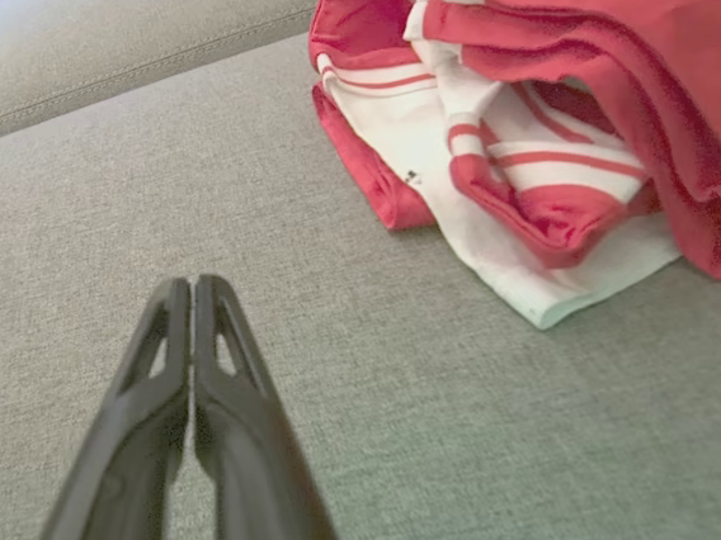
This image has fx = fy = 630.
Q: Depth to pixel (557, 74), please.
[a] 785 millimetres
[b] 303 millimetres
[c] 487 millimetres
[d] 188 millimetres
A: d
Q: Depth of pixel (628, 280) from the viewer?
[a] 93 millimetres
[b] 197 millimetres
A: b
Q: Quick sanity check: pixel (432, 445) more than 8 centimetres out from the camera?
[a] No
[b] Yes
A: b
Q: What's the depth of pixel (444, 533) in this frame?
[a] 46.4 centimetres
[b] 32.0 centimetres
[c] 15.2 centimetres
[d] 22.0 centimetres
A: c
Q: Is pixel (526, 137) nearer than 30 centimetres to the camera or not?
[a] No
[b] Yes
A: b
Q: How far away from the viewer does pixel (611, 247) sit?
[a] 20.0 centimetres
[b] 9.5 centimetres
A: a
